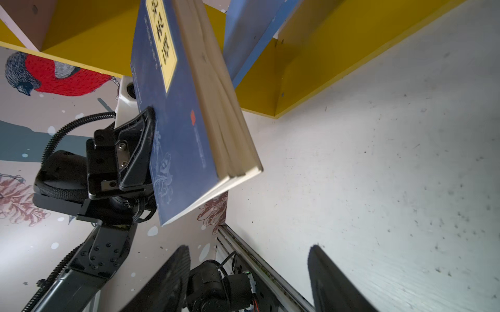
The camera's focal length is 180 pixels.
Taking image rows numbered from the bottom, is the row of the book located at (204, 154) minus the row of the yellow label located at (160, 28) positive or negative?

Negative

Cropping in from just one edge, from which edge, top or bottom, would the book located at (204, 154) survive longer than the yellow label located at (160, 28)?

Top

